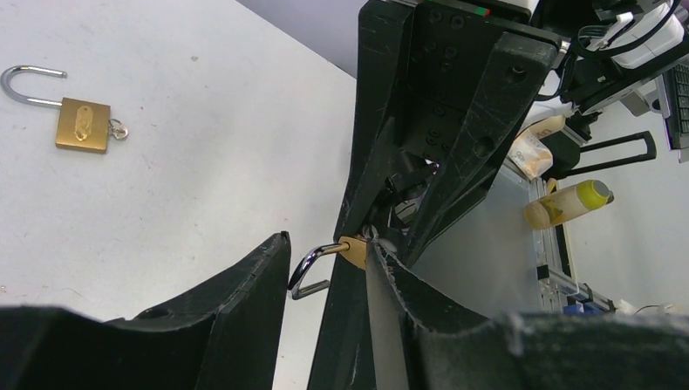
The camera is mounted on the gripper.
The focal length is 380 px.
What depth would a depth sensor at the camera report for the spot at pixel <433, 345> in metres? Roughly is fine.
0.04
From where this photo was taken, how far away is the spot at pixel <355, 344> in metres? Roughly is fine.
0.53
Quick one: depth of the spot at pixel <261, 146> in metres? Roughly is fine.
0.59
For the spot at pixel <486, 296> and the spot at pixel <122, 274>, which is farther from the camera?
spot at pixel <486, 296>
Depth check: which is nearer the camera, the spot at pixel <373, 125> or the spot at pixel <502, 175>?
spot at pixel <373, 125>
